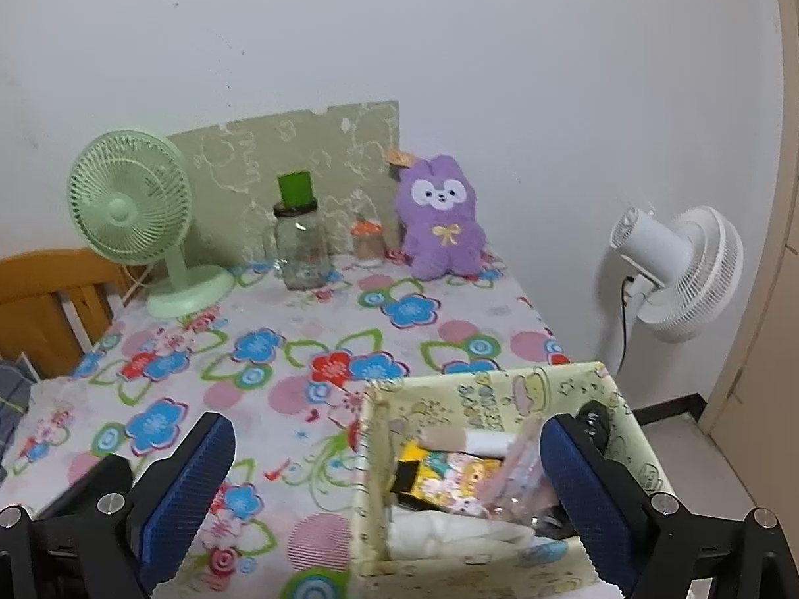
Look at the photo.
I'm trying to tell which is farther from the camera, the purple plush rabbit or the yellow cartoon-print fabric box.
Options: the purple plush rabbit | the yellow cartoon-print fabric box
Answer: the purple plush rabbit
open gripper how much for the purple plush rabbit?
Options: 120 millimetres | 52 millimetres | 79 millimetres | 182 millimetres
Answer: 120 millimetres
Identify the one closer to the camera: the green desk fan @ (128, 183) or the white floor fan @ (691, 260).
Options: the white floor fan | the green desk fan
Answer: the green desk fan
